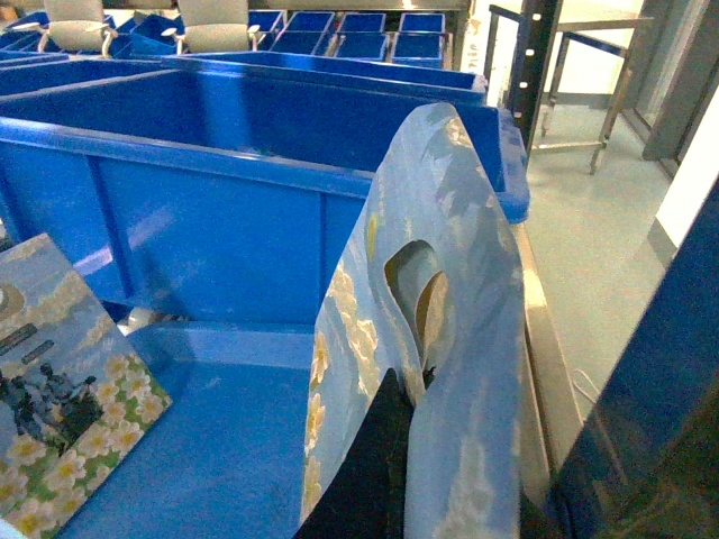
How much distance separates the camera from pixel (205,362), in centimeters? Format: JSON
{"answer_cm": 38.9}
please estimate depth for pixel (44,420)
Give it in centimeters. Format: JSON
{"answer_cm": 26.2}
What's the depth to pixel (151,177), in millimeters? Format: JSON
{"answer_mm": 336}
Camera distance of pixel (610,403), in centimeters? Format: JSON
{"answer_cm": 21.5}
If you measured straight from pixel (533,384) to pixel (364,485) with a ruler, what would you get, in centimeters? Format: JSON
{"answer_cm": 33.5}
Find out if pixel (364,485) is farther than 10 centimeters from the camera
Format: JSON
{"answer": false}
